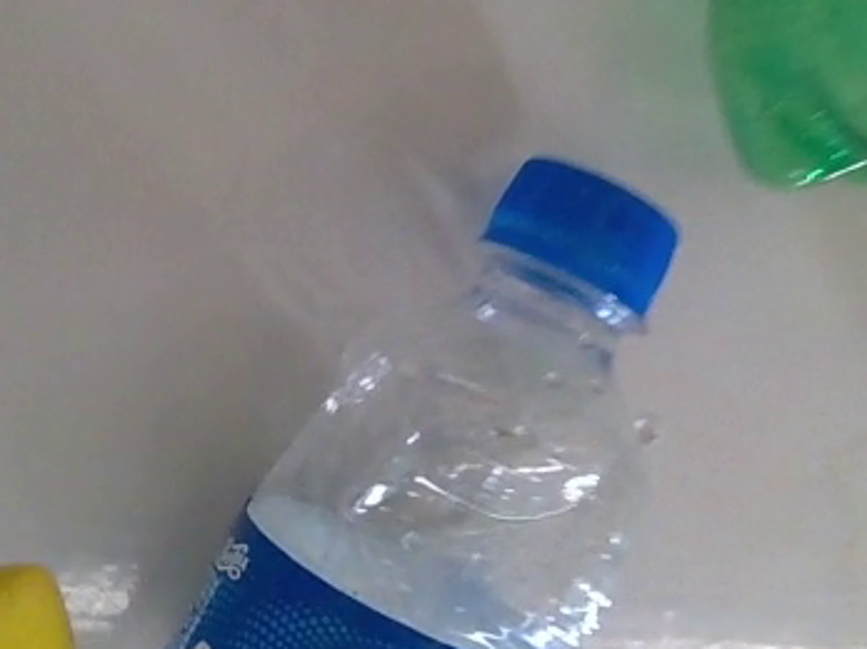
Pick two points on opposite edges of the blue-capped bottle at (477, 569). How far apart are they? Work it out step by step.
True size: about 5.1 cm
Edges: (282, 458), (590, 633)
Size in the image = sqrt((590 - 282)^2 + (633 - 458)^2) = 354 px
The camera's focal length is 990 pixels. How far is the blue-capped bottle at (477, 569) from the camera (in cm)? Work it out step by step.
Depth = focal length * true size / size in the image = 990 * 5.1 / 354 = 14.3 cm
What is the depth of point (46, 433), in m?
0.174
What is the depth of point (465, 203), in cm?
18.1
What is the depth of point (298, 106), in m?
0.176
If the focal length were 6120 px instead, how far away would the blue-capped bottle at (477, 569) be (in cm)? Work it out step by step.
Depth = focal length * true size / size in the image = 6120 * 5.1 / 354 = 88.2 cm
